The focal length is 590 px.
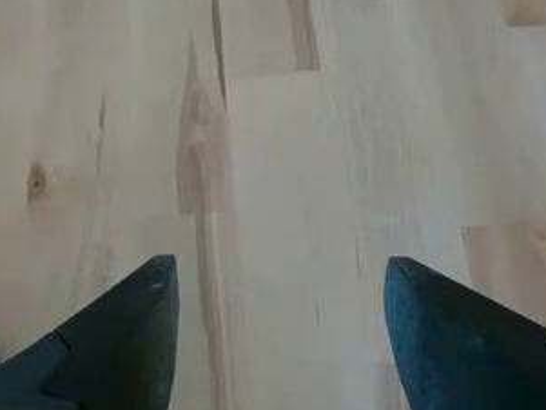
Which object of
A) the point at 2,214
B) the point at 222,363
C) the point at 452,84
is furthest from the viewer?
the point at 452,84

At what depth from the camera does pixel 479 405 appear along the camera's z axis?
7.7 cm

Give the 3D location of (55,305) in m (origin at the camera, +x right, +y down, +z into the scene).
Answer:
(-0.086, 0.039, 0.226)

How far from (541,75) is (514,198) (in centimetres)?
6.2

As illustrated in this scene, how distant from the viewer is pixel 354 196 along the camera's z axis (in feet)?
0.794

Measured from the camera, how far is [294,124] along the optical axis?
0.255 m

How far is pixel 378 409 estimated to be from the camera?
0.697 ft

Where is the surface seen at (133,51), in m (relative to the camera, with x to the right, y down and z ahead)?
(-0.066, -0.072, 0.269)

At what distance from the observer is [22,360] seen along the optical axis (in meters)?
0.066

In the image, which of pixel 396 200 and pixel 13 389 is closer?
pixel 13 389

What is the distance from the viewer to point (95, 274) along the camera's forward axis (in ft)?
0.755

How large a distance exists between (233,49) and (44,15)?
9.7cm

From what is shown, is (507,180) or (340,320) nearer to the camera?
(340,320)

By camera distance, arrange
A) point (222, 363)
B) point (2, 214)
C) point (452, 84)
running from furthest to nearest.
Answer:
point (452, 84) → point (2, 214) → point (222, 363)

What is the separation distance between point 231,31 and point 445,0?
0.102m

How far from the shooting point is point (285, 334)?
8.74 inches

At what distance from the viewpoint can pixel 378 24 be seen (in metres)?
0.274

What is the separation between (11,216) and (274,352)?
0.401ft

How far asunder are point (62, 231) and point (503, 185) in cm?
18.0

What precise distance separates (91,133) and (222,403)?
126mm

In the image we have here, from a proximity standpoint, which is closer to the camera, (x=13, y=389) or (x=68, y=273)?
(x=13, y=389)

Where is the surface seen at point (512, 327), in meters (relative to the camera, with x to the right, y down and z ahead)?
(0.031, 0.016, 0.079)

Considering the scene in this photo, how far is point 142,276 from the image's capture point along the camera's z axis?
9.6 cm
